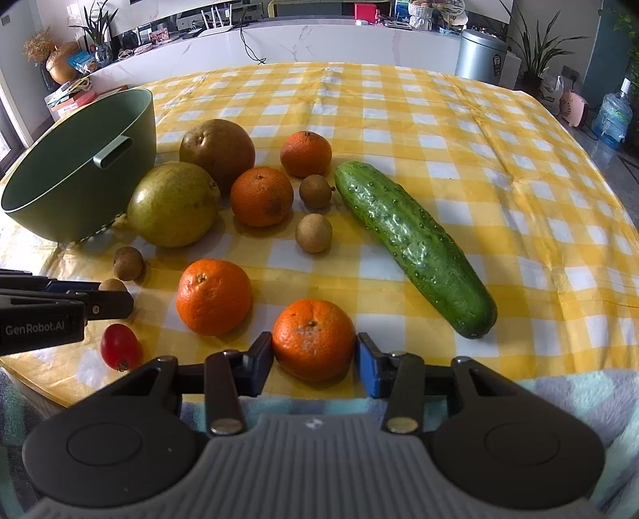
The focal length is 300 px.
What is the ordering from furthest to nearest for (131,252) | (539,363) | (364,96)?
(364,96) > (131,252) > (539,363)

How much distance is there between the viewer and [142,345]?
0.17 metres

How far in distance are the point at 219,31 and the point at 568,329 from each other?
191.4 centimetres

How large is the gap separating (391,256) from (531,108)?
0.48 meters

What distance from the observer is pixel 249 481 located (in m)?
0.04

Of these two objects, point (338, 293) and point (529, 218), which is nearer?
point (338, 293)

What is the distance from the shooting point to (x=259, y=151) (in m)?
0.28

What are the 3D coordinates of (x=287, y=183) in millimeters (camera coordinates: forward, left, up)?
(211, 20, 62)

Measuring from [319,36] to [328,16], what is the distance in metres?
0.29

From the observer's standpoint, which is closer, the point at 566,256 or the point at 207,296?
the point at 207,296

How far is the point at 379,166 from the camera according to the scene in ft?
0.86

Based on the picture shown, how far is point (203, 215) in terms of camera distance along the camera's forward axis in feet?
0.62

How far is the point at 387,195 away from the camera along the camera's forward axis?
0.19 meters

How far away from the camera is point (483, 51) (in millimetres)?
972

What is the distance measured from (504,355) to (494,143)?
269mm

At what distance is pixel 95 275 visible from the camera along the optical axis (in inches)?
8.12

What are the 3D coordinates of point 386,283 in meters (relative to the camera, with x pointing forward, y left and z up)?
(0.193, -0.047, -0.009)

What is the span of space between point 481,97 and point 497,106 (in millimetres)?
35

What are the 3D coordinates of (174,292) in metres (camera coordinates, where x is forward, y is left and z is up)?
(0.195, 0.099, -0.016)

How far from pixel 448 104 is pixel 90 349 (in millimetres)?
497

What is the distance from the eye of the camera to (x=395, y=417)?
60mm

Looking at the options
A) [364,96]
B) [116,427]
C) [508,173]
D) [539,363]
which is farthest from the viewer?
[364,96]

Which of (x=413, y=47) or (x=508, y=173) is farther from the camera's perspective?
(x=413, y=47)
